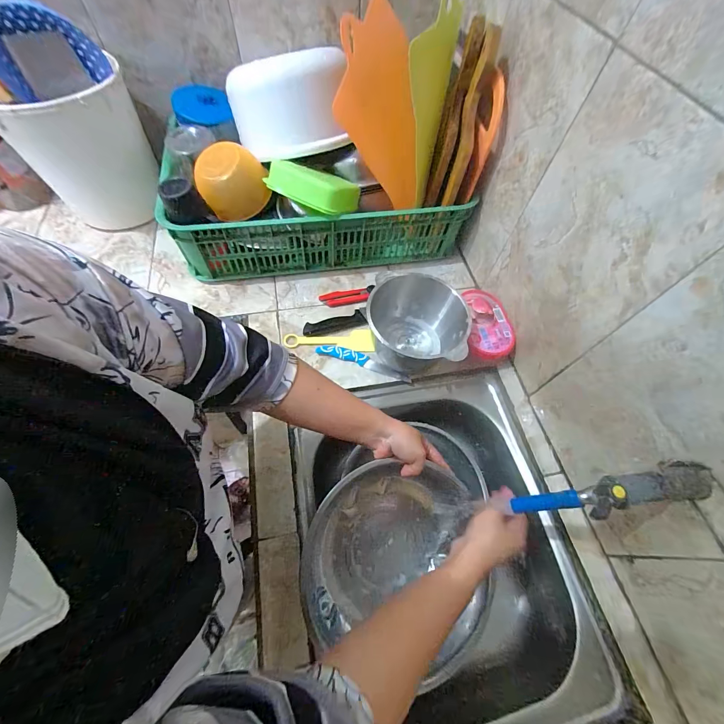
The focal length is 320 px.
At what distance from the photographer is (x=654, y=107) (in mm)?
323

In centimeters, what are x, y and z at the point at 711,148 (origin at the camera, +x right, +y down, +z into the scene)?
(30.7, -18.8, 28.2)

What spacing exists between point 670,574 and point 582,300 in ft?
1.131

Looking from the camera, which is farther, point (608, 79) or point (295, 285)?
point (295, 285)

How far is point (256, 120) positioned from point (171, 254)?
0.324m

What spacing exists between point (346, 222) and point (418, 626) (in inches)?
23.37

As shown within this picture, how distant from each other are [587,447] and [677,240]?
290mm

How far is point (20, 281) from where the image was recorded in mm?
178

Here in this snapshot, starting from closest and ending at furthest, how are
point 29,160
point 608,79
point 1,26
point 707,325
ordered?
1. point 707,325
2. point 608,79
3. point 1,26
4. point 29,160

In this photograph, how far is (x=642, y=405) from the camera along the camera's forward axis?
380 mm

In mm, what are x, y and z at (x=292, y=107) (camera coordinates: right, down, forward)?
(-130, -479, 603)

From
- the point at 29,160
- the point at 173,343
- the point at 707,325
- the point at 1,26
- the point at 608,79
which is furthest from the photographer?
the point at 29,160

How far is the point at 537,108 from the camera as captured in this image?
0.472 meters

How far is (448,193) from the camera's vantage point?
639mm

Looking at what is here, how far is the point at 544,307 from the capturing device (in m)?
0.511

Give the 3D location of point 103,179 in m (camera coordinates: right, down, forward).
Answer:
(-0.550, -0.387, 0.683)

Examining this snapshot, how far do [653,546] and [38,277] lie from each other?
646mm

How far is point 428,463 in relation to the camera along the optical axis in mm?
458

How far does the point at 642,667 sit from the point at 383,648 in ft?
1.237

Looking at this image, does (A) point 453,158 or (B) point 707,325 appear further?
(A) point 453,158

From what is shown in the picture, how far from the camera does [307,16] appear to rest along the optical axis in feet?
2.077

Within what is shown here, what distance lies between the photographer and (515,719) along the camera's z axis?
39.4cm

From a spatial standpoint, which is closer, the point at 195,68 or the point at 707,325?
the point at 707,325
